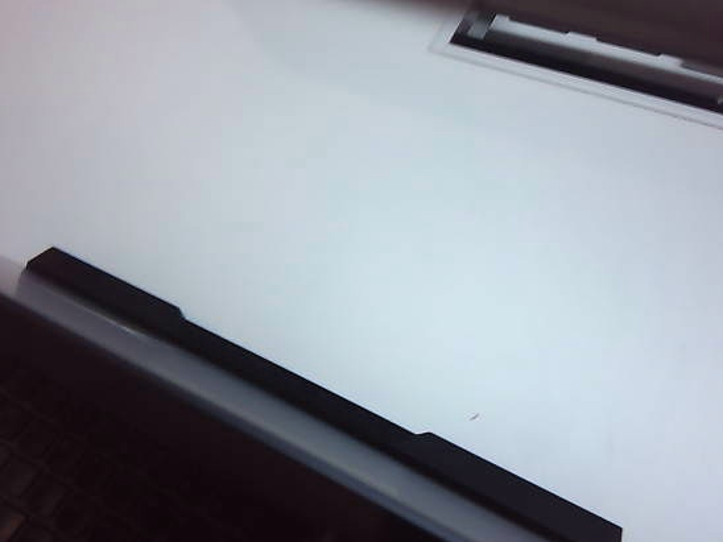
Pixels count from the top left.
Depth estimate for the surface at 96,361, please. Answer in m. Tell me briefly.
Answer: In camera coordinates, the surface at 96,361 has a depth of 0.32 meters.
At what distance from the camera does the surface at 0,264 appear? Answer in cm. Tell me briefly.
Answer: In camera coordinates, the surface at 0,264 has a depth of 40 centimeters.
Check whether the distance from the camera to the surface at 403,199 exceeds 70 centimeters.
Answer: No.
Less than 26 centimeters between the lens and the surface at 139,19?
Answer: No.
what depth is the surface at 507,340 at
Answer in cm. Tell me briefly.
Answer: Measured from the camera, the surface at 507,340 is 35 centimeters away.
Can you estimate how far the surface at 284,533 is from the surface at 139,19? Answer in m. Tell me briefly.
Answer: The estimated distance from the surface at 284,533 to the surface at 139,19 is 0.46 meters.
